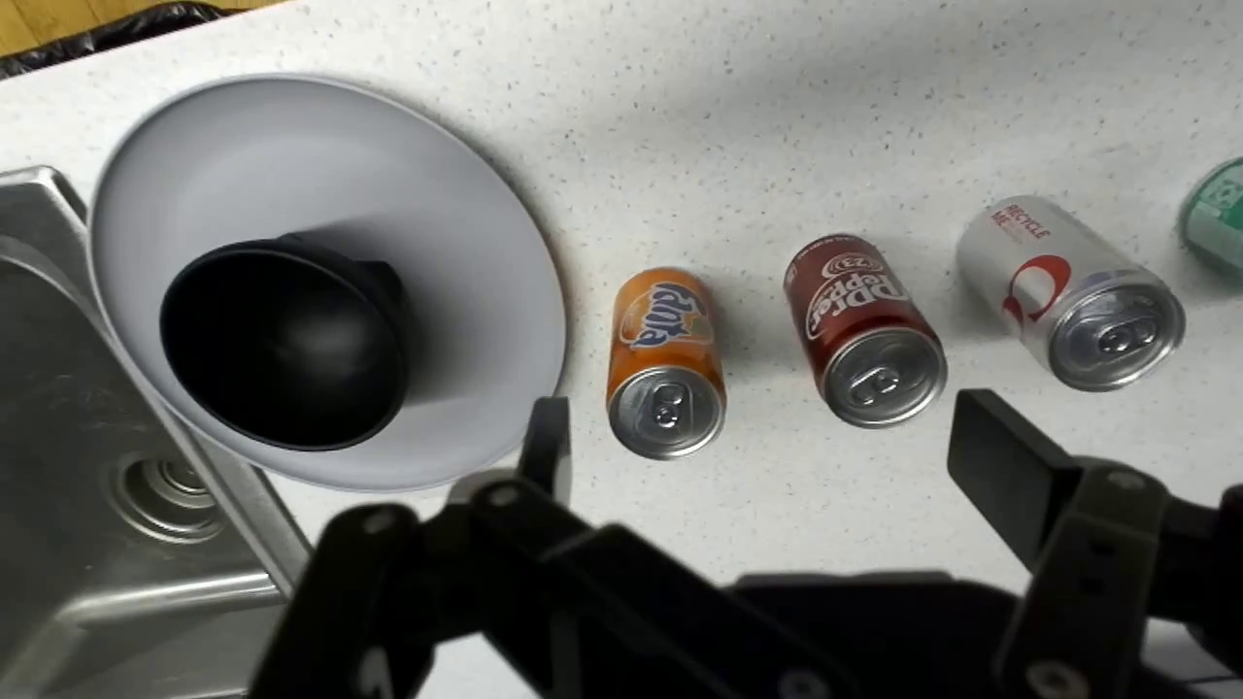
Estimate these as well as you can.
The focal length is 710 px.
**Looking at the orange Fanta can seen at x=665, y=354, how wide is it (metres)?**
roughly 0.052 m

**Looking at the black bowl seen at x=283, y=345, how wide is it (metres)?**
roughly 0.122 m

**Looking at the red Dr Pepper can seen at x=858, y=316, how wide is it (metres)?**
roughly 0.055 m

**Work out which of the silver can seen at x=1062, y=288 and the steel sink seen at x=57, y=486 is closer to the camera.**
the silver can

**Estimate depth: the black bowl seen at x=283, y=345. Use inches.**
roughly 15.6 in

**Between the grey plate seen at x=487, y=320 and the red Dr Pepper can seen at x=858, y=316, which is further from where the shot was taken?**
the grey plate

